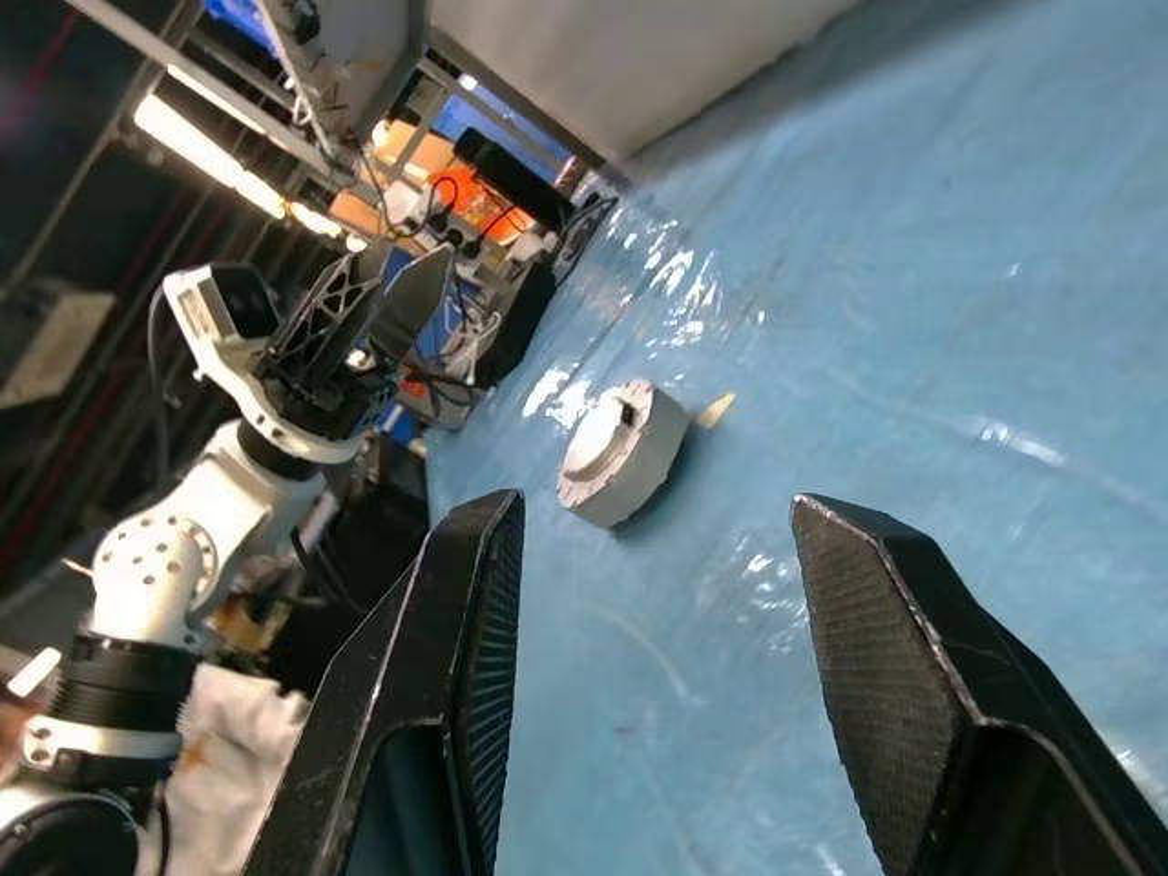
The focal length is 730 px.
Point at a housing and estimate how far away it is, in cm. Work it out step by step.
Location: (621, 458)
Endpoints: (584, 517), (659, 388)
Apparent size = sqrt((659 - 584)**2 + (517 - 388)**2) = 149 px
True size ~ 8.4 cm
Depth = focal length * true size / apparent size = 730 * 8.4 / 149 = 41.2 cm
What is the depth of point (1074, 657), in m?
0.178
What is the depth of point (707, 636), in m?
0.304
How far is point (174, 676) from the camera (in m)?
0.346
